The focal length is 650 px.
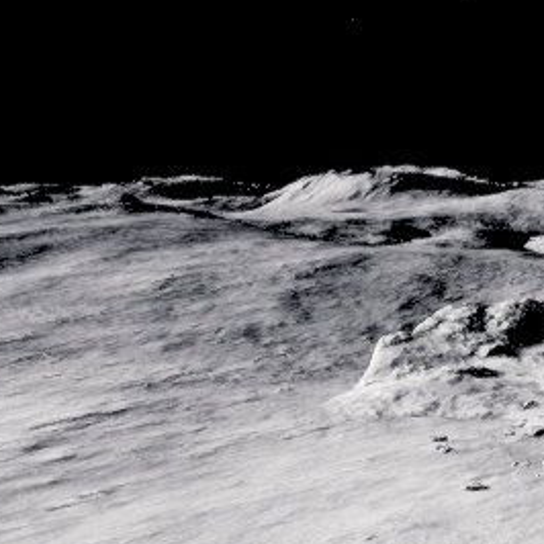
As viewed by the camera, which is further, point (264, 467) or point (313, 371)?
point (313, 371)

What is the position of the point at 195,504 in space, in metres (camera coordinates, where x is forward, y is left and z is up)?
(16.98, 1.94, -6.21)

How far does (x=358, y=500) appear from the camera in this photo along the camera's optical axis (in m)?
15.3

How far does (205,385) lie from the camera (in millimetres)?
43458

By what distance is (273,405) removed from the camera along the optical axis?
35.4m

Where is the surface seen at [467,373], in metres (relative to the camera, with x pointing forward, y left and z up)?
(34.17, -10.73, -5.73)

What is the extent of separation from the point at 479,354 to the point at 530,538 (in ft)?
104

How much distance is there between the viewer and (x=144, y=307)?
257 ft

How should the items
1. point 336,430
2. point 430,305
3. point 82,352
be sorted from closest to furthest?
point 336,430 → point 82,352 → point 430,305

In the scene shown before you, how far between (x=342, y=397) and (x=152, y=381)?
51.3 ft

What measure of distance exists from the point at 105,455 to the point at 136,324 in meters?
45.3

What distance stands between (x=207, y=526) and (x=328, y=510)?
2777mm

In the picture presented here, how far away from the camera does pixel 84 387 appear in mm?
44820

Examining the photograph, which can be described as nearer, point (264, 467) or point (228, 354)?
point (264, 467)

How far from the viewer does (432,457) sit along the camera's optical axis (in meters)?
19.5

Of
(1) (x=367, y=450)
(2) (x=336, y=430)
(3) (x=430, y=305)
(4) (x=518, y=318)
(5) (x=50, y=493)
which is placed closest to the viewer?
(5) (x=50, y=493)

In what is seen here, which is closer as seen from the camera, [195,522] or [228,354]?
[195,522]

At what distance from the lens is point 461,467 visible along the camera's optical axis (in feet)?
57.3

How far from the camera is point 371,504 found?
1475 centimetres

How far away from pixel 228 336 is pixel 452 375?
1249 inches

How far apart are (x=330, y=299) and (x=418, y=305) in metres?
10.7

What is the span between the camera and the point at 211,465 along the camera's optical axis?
72.3 ft

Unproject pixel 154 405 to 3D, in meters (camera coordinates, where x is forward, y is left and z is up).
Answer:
(37.07, 6.34, -7.80)
